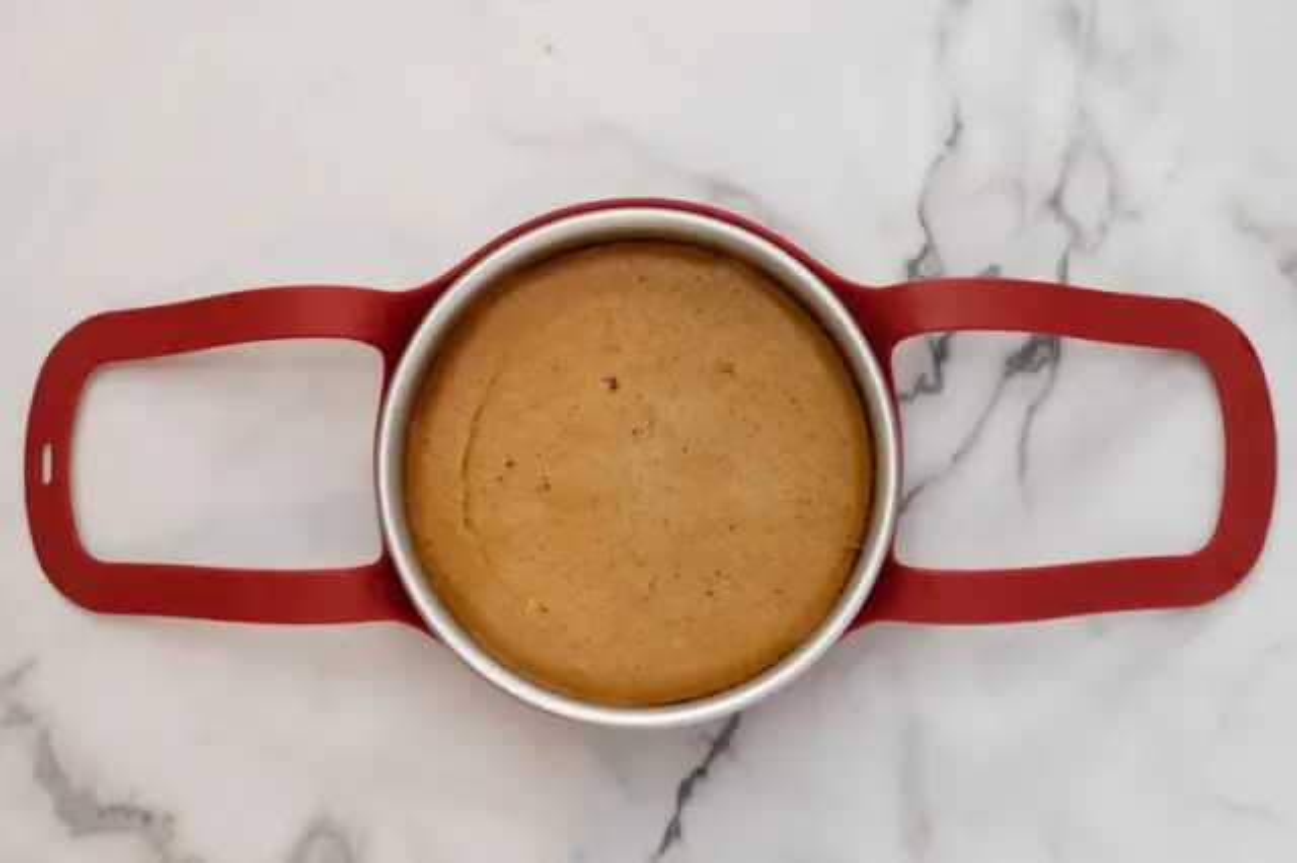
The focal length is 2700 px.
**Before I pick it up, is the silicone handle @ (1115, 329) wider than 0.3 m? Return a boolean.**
false

